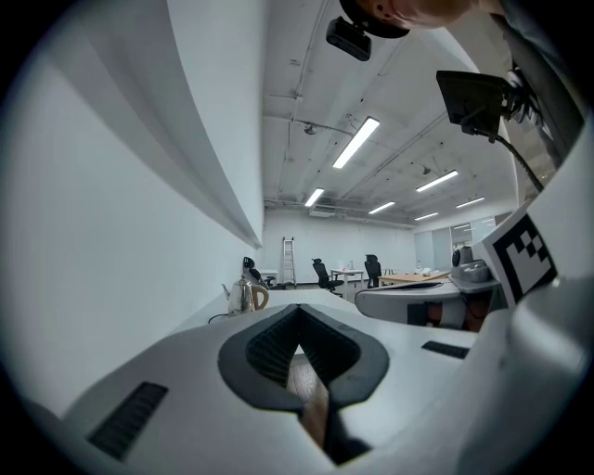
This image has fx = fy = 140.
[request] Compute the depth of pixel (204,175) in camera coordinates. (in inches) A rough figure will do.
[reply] approximately 25 inches
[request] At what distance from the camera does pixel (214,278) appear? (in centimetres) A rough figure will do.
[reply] approximately 96 centimetres
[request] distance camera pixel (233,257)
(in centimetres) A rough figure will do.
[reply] approximately 154 centimetres
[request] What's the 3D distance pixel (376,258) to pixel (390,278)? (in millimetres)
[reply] approximately 692 millimetres
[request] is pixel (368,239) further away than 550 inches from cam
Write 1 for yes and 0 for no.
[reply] 0
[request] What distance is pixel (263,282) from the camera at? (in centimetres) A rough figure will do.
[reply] approximately 210 centimetres
